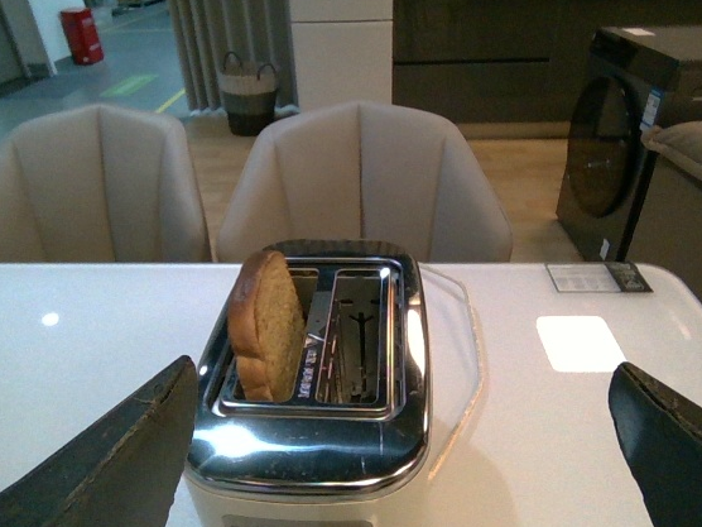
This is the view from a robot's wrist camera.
(1) How far would I have to move to get from point (692, 63) to the small card at (599, 277) in a straight line? Answer in a sentence.
Solution: A straight line from point (692, 63) to the small card at (599, 277) would be 113.1 centimeters long.
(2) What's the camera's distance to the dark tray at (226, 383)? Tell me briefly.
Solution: No dark tray in view, so I can't say.
(3) Point (553, 393) and point (298, 221): which is further from the camera? Answer in a sentence.
Solution: In this photo, of point (553, 393) and point (298, 221), the more distant one is point (298, 221).
(4) Locate the toaster with one point.
Solution: (315, 424)
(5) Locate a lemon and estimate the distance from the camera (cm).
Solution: I can't see the lemon here.
(6) Point to the bread.
Solution: (268, 324)
